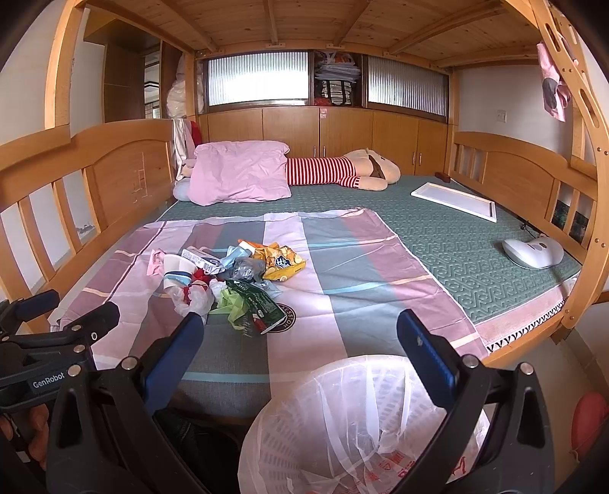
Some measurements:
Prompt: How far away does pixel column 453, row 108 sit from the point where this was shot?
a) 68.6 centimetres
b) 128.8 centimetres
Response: b)

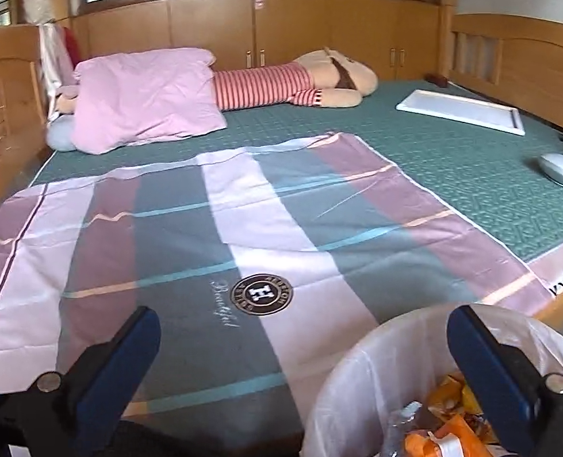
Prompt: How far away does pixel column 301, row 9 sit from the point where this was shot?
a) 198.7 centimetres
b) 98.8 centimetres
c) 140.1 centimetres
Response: c)

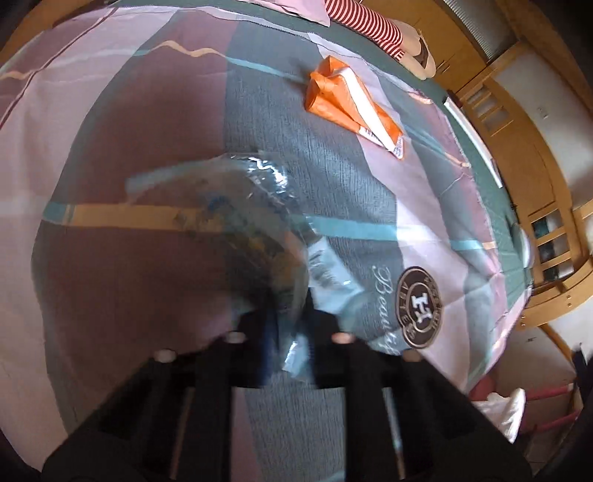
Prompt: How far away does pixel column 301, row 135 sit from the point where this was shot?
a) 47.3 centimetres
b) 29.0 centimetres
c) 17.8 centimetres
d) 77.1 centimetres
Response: c)

